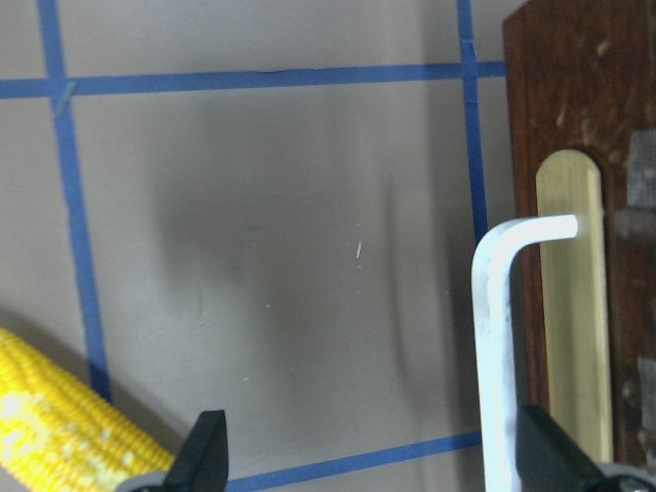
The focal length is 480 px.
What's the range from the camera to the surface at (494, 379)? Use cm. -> 16.5 centimetres, roughly.
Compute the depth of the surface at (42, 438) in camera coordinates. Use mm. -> Estimated at 223 millimetres.
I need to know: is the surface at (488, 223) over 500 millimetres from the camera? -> no
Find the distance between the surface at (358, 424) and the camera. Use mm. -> Close to 301 millimetres.
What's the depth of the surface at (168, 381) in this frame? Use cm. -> About 27.6 centimetres.
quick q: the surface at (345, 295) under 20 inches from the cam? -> yes
